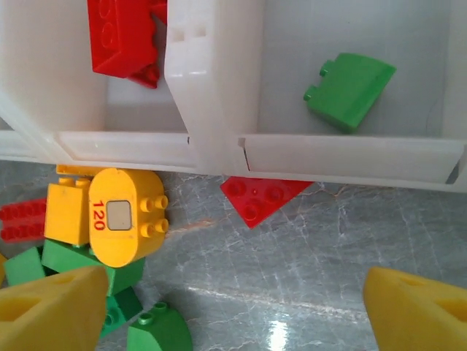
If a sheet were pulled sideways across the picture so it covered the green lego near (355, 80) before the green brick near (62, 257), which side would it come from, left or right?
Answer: right
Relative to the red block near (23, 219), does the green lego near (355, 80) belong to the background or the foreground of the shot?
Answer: the foreground
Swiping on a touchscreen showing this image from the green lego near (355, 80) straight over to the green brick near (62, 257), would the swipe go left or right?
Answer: left
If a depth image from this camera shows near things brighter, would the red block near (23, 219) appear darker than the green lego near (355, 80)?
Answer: yes
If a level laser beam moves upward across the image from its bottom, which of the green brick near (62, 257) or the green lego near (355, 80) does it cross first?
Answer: the green brick
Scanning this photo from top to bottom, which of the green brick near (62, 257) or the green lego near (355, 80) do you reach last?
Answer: the green brick
